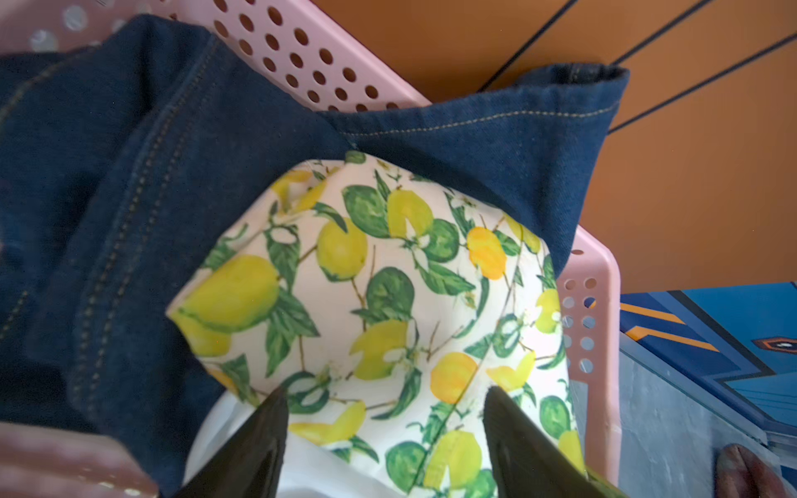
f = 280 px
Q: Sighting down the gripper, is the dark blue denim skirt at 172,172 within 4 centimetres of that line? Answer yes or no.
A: no
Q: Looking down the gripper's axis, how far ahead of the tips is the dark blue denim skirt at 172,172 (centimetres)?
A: Approx. 3.9 centimetres.
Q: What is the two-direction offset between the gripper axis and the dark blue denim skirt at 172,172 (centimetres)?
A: To center the dark blue denim skirt at 172,172 on the tool axis, the gripper moves 7.5 centimetres left and 6.4 centimetres up.
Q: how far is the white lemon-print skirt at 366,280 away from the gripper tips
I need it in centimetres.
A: My estimate: 4.0 centimetres.
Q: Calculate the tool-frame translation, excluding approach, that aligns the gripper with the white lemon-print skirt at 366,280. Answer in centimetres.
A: Move the gripper 0.7 centimetres left and 3.0 centimetres up.
